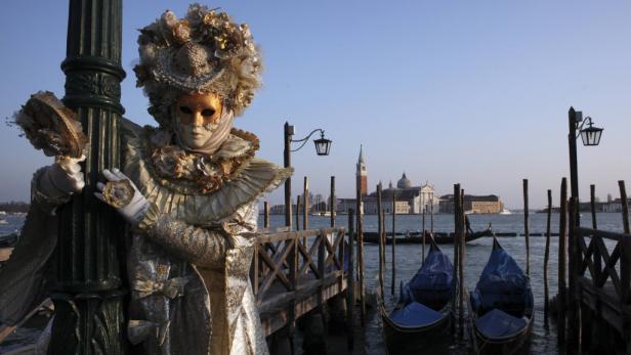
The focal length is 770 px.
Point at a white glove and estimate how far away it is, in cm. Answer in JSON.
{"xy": [133, 205], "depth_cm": 271.2}
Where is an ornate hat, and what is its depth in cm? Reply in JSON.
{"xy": [197, 60], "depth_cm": 291.9}
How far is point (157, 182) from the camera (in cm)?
289.7
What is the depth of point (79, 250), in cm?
264.7
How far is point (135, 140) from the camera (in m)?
2.928
